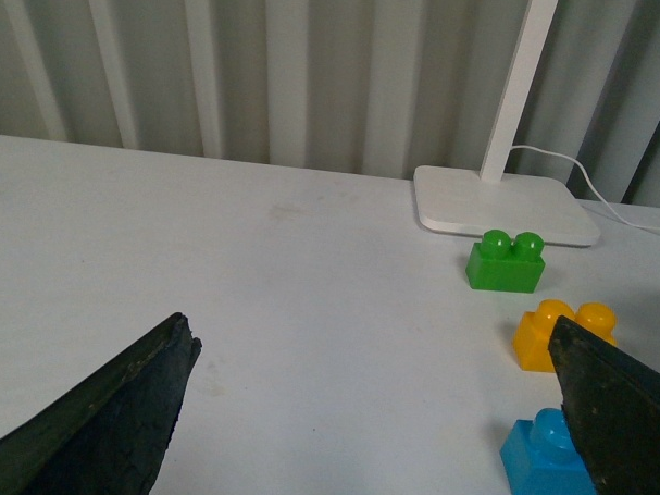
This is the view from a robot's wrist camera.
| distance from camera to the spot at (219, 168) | 65.4 centimetres |
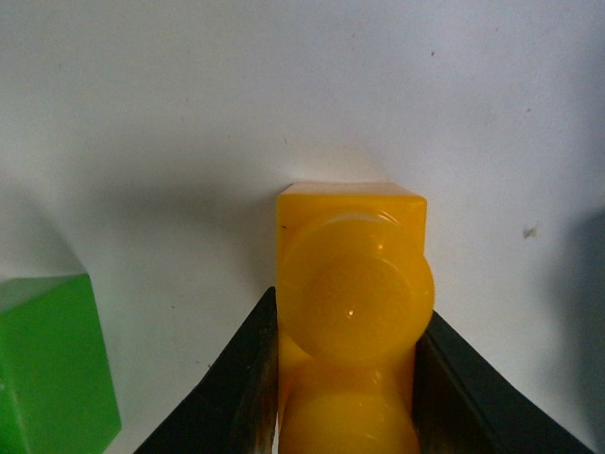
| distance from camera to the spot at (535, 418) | 6.1 centimetres |
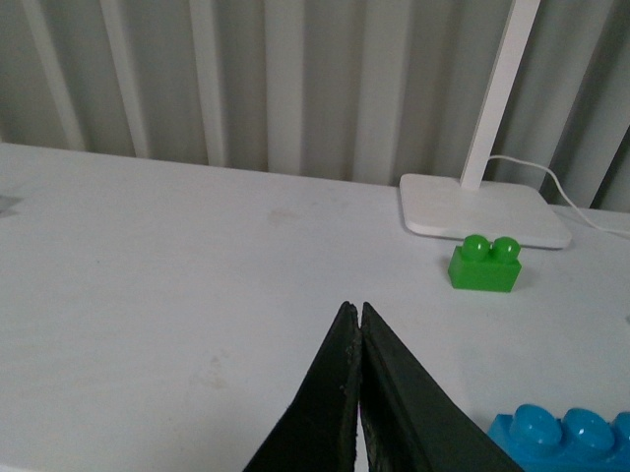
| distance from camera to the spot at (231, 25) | 59.8 centimetres |
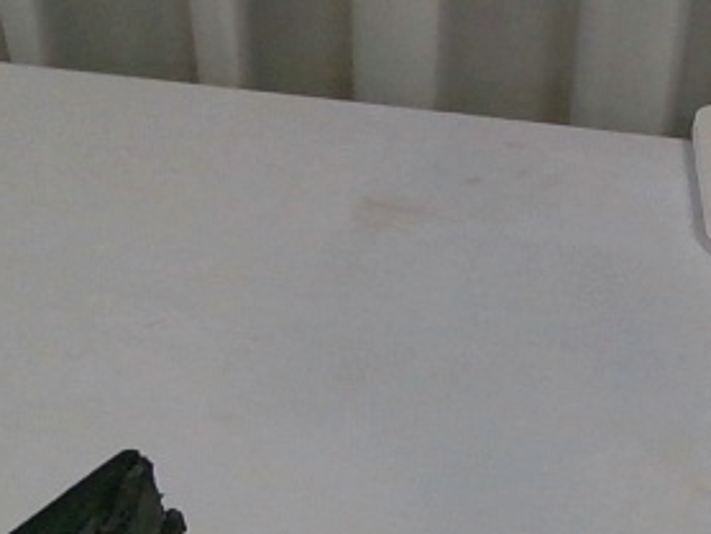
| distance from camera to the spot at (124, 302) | 48.7 centimetres |
